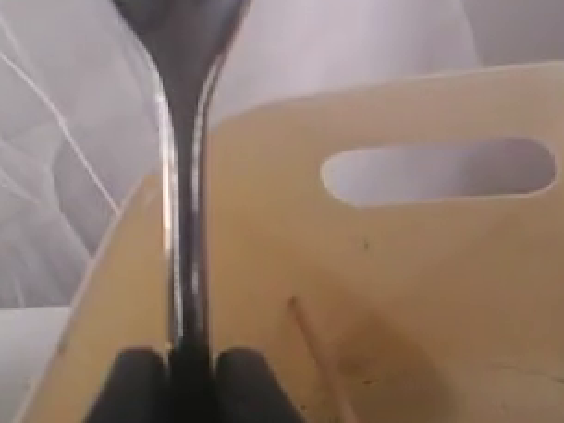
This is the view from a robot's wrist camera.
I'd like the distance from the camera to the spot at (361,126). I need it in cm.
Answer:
33.7 cm
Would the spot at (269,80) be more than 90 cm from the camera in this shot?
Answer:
no
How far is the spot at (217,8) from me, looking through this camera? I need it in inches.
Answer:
4.6 in
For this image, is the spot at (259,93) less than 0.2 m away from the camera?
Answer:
no
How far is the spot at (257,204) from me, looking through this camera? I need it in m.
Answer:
0.367 m
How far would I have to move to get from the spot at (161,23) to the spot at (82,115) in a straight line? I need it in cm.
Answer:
37.9 cm
